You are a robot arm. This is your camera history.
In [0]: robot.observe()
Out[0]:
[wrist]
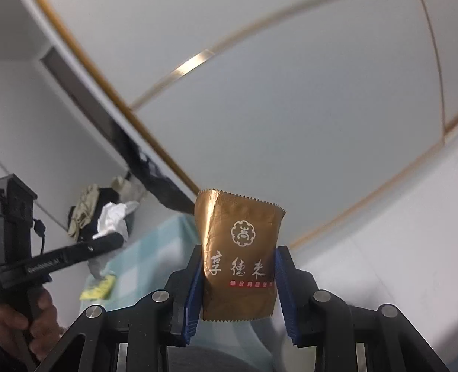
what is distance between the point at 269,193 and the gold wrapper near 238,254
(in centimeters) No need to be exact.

42 centimetres

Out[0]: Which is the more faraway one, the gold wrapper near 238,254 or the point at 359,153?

The point at 359,153

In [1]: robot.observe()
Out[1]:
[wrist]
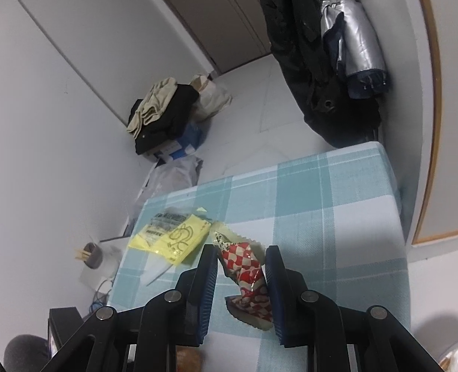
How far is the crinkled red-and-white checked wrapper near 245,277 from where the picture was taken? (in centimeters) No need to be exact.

11 centimetres

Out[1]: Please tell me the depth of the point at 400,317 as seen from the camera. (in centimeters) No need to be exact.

12 centimetres

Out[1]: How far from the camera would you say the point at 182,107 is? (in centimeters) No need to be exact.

122 centimetres

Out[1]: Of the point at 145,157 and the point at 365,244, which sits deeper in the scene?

The point at 145,157

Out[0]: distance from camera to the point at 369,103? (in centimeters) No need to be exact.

43 centimetres

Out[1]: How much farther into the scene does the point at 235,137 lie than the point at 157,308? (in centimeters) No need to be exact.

120 centimetres

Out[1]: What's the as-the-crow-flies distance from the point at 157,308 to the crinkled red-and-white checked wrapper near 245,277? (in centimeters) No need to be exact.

5 centimetres

